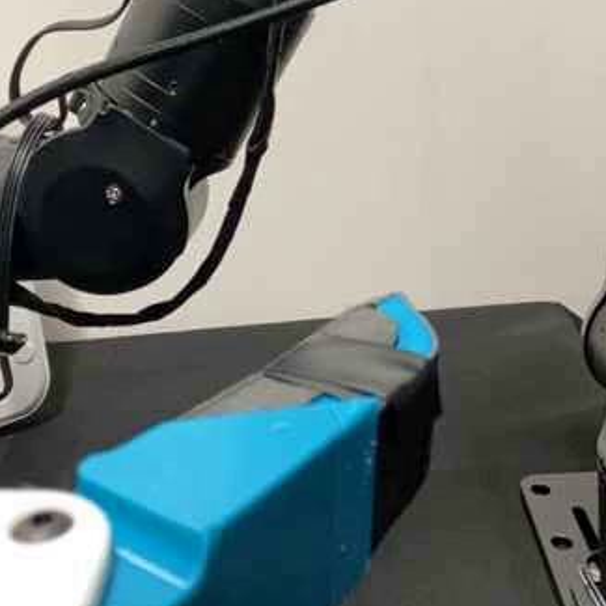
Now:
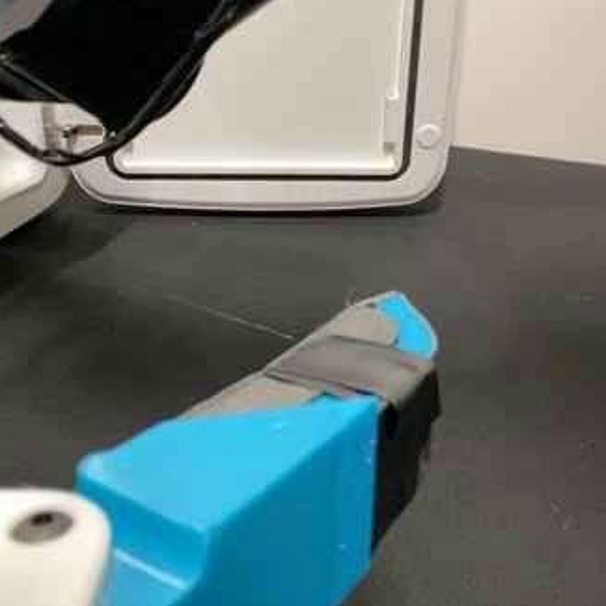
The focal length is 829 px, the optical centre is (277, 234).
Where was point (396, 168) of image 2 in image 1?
[1, 388]
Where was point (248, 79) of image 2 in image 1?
out of view
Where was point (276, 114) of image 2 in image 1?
out of view
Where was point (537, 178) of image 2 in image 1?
[157, 354]
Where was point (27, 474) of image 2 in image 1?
out of view
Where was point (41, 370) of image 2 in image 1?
out of view
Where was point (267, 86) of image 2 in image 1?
out of view
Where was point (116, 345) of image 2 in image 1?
out of view
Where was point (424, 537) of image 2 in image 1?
out of view
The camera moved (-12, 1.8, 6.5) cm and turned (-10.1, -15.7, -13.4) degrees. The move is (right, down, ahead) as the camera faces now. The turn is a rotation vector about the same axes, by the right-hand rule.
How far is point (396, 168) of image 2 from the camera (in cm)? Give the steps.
In image 1: (1, 388)
Lens distortion: small
Without the rotation = (1, 388) rotated by (10.1, 15.7, 13.4) degrees = (229, 198)
Disparity in x = 229 − 396 = -167 px
Pixels from centre = 229 − 277 = -48 px
Depth = (focal length × move right − pixels from centre × move ahead) ÷ disparity = (829 × (-12) − (-48) × 6.5) ÷ (-167) = (-9948 − (-312)) ÷ (-167) = -9636 ÷ (-167) = 57.7 cm
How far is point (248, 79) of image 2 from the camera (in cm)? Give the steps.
In image 1: out of view, so can't triangulate
Depth by eye ≈ 57.5 cm
